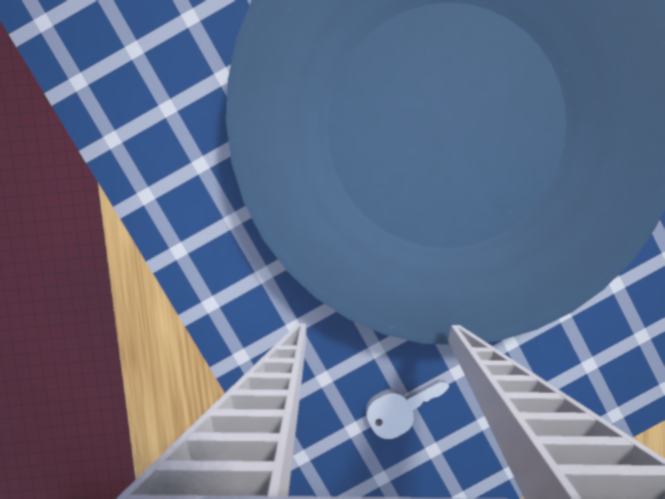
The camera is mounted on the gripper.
<question>For this image, determine the depth of the key at 399,409. I need it in inches.</question>
<answer>That's 5.5 inches.</answer>
<question>need distance the plate at 451,154 to the key at 399,409
I need it in inches.</question>
<answer>The distance is about 5.0 inches.</answer>
<question>Can you estimate how far point 300,134 is from point 195,339 (inches)?</question>
<answer>It's about 4.4 inches.</answer>
<question>How far away from the viewer does point 162,272 sit (inches)?</question>
<answer>I'd estimate 5.5 inches.</answer>
<question>Tell me how far into the scene point 379,312 sits, measured from the camera. I need it in inches.</question>
<answer>That's 5.0 inches.</answer>
<question>How far is point 188,168 away from point 344,75 (inches)?</question>
<answer>Straight line: 3.4 inches.</answer>
<question>Find the depth of the plate at 451,154. I need it in inches.</question>
<answer>Approximately 5.3 inches.</answer>
<question>Please give distance of point 162,272 from point 379,312. I need it in inches.</question>
<answer>About 4.2 inches, straight-line.</answer>
